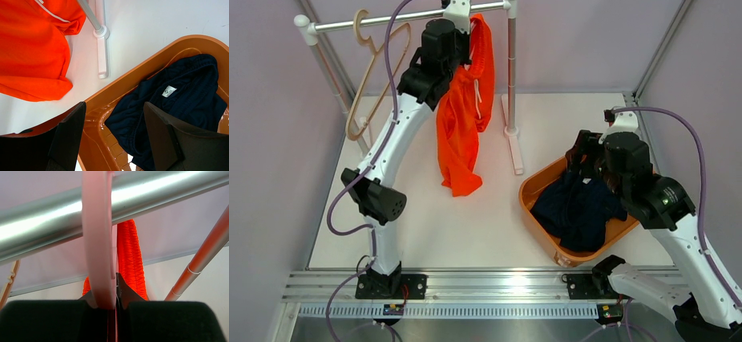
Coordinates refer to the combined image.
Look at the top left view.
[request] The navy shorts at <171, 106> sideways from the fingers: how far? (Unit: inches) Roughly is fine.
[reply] right: 6 inches
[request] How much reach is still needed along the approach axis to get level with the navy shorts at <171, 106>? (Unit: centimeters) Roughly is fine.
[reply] 11 centimeters
